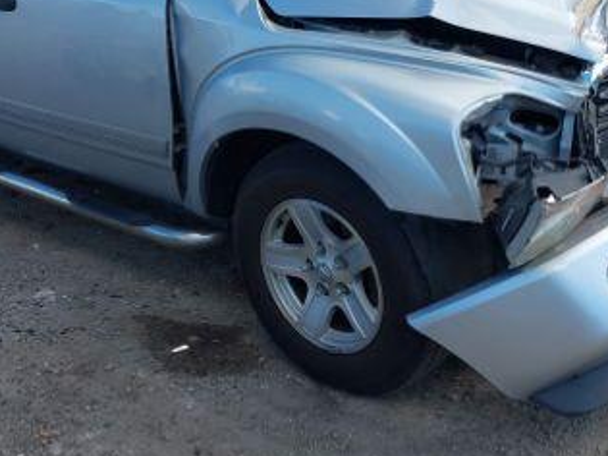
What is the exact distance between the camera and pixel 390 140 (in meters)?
3.17

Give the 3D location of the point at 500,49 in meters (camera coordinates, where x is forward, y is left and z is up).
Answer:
(3.30, -0.58, 0.52)

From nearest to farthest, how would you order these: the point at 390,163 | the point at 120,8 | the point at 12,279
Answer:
the point at 390,163 → the point at 120,8 → the point at 12,279

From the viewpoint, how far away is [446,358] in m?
3.84

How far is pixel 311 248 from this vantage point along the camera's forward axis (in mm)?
3635

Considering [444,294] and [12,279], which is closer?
[444,294]

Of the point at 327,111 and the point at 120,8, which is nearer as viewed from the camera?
the point at 327,111

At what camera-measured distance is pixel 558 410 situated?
10.7 feet

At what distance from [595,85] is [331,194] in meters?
0.83

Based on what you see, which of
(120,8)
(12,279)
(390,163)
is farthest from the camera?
(12,279)

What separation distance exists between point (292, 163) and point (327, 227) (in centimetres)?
23

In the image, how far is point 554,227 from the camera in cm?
310

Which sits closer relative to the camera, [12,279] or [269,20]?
[269,20]

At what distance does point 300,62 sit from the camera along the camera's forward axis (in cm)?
348

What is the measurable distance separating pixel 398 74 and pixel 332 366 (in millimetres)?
1016

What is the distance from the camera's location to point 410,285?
3.31 m

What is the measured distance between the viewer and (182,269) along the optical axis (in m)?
4.84

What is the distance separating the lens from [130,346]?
4.24 m

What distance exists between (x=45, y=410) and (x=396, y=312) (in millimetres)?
1296

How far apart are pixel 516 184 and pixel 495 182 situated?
0.19ft

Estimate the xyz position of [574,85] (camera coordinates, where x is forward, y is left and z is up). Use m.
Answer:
(3.17, -0.76, 0.40)

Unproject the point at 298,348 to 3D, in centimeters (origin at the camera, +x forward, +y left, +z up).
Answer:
(383, 2, -40)

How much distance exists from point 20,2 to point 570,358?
2.58 m
